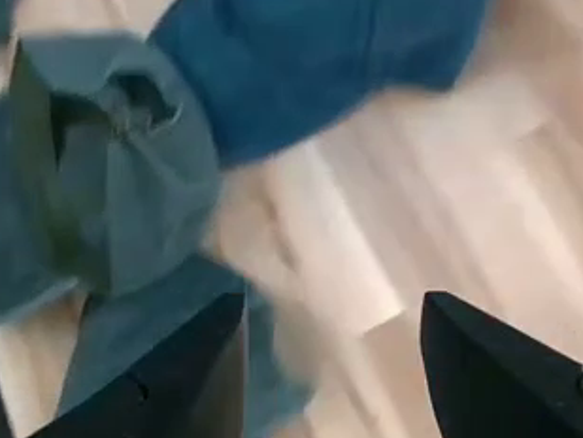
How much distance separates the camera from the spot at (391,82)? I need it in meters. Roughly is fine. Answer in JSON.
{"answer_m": 0.37}
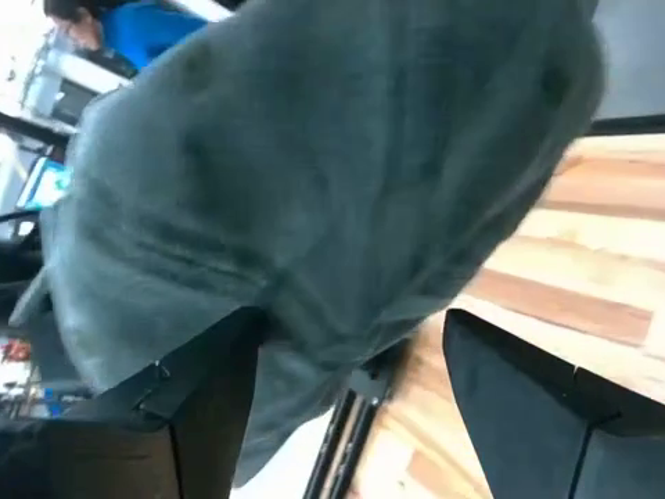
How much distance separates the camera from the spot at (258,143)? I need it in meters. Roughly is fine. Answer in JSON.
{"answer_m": 0.10}
